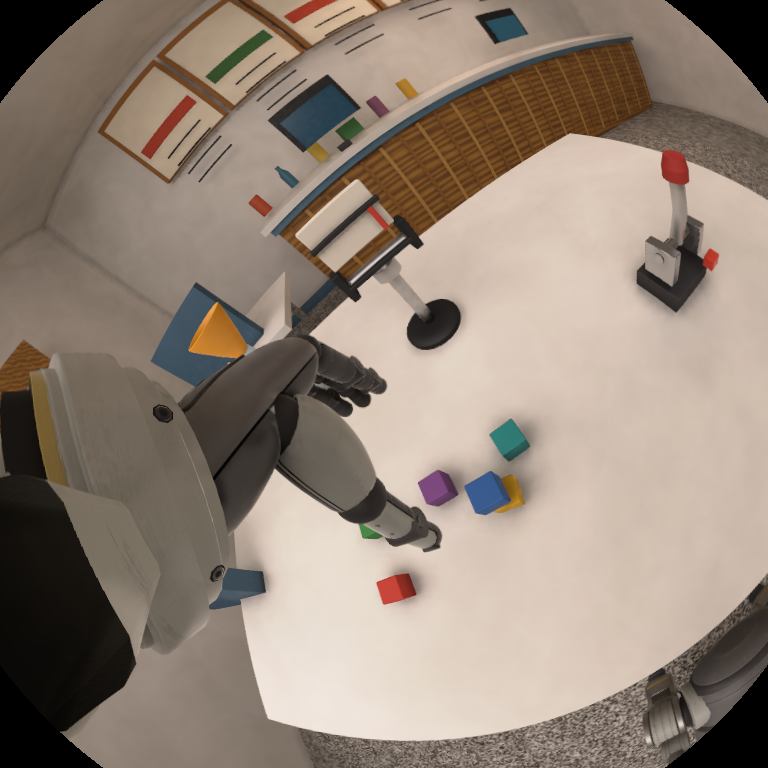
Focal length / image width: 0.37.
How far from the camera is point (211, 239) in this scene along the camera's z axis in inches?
81.03

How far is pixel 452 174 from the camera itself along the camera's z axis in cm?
160.0

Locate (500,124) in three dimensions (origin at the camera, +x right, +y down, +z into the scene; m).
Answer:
(0.852, -1.898, 1.360)

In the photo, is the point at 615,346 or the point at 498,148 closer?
the point at 615,346

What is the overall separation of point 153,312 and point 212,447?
3200 millimetres

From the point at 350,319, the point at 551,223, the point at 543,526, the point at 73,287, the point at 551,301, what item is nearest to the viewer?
the point at 543,526

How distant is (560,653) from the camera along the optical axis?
0.544 feet

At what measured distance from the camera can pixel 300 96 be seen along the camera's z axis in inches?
43.04

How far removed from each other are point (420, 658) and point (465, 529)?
0.195 meters

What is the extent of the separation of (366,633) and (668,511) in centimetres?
42.0

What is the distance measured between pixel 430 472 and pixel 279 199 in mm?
2600

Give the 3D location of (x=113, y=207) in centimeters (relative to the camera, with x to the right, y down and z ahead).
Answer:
(-247.1, -161.3, 140.6)

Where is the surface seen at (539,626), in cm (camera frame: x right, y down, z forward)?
(17.0, 26.4, 20.0)

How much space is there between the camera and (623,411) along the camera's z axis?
9.99 inches

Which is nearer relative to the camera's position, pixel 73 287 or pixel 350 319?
pixel 350 319

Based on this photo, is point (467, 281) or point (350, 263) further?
point (350, 263)

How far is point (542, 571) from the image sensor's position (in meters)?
0.234

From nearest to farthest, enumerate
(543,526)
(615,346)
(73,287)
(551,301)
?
1. (543,526)
2. (615,346)
3. (551,301)
4. (73,287)

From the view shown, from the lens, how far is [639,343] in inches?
10.44

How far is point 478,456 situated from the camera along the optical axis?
13.89 inches

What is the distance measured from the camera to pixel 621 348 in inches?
11.07

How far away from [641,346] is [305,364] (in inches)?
15.66

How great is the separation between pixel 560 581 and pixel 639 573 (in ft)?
0.301
